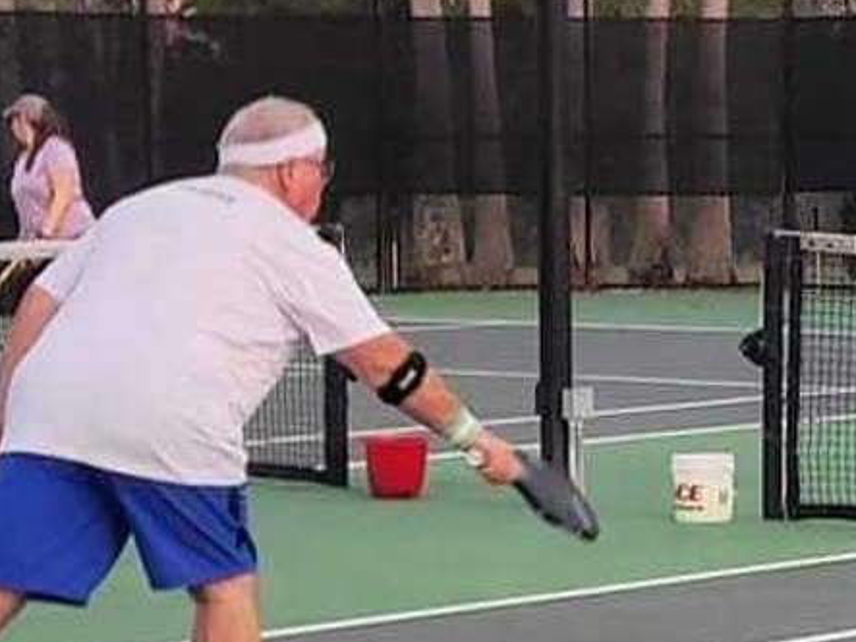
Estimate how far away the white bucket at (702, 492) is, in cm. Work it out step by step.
Endpoints: (702, 452), (702, 524)
Actual size ≈ 26.9 cm
Size in the image = 524 − 452 = 72 px
Focal length ≈ 3470 px
Depth = focal length × actual size / size in the image = 3470 × 26.9 / 72 = 1296.4 cm
